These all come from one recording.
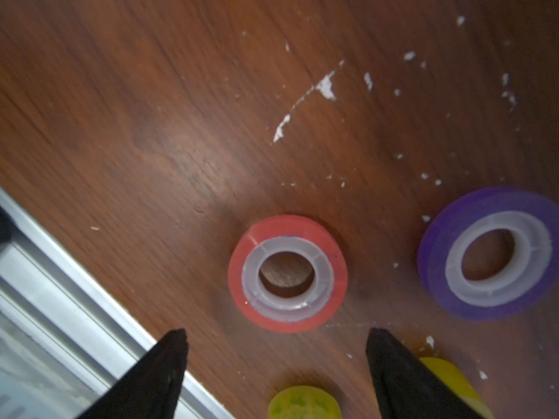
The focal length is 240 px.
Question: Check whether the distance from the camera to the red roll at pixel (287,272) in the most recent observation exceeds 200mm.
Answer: Nope

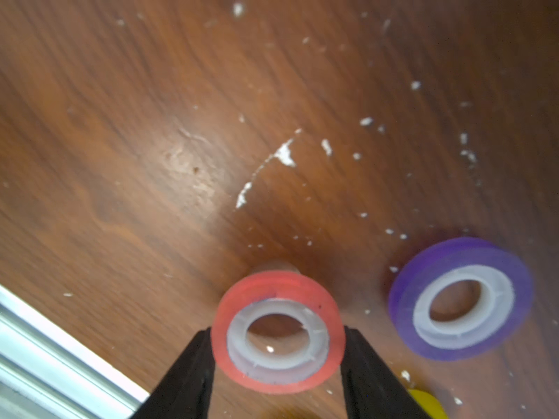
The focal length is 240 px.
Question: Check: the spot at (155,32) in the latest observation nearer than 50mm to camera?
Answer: Nope

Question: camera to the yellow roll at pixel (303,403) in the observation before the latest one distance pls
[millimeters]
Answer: 123mm

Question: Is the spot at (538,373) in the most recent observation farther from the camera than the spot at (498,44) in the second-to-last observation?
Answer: Yep

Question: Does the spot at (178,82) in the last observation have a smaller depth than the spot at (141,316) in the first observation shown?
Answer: Yep

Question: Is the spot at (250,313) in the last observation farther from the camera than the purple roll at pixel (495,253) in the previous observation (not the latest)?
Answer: Nope

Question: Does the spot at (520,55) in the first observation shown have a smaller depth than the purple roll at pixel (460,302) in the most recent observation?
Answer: Yep

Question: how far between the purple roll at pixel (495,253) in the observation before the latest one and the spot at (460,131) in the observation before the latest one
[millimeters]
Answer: 56mm

